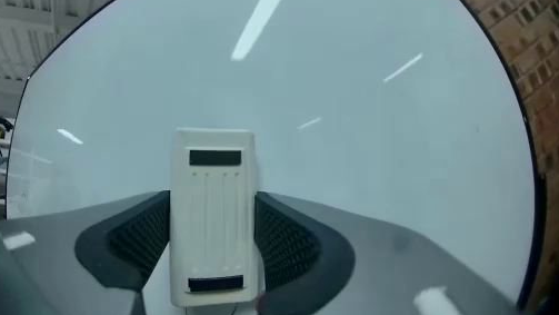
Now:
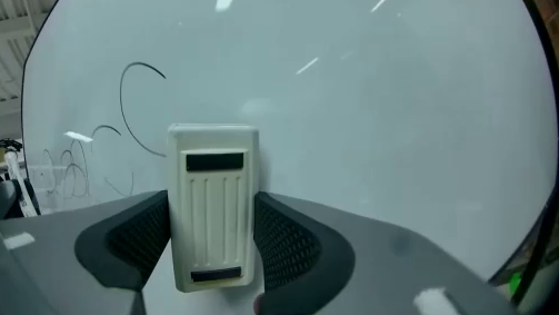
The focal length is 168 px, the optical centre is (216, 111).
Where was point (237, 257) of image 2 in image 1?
moved
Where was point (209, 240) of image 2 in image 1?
moved
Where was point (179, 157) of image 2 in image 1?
moved
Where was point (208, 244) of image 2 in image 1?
moved
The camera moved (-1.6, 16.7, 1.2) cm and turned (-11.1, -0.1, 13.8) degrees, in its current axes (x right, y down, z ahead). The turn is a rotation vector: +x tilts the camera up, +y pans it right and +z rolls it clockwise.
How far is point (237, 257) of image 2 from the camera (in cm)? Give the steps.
Match in image 1: it moved, so can't triangulate
Depth ≈ 9.3 cm
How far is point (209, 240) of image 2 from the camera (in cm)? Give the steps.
Match in image 1: it moved, so can't triangulate
Depth ≈ 9.1 cm
